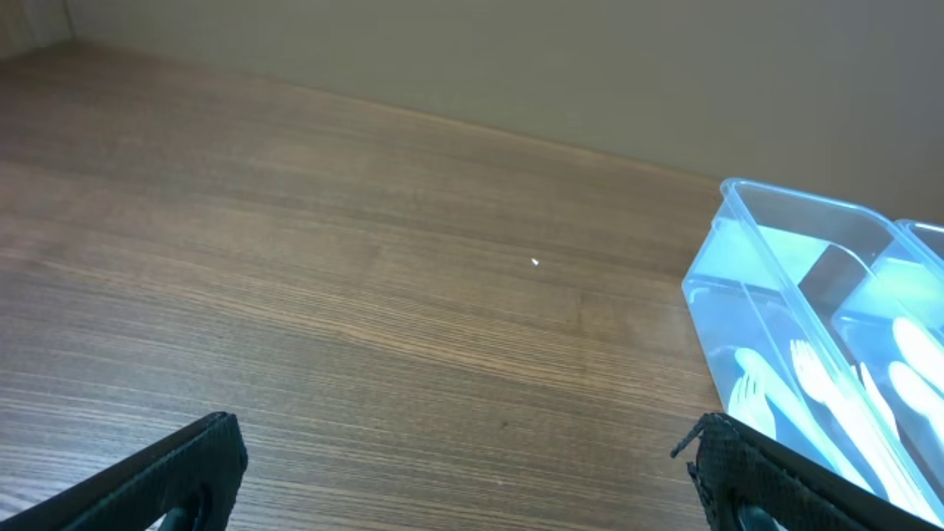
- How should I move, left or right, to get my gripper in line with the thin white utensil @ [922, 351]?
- Right, judging by the image.
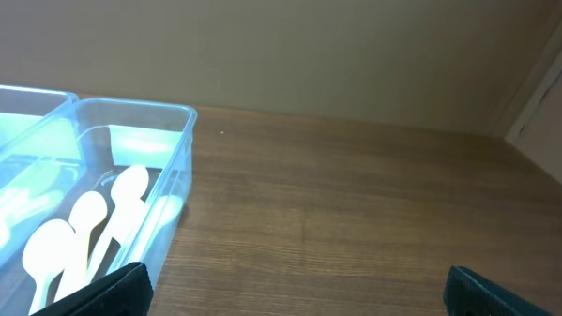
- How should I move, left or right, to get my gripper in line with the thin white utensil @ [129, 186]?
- Left, judging by the image.
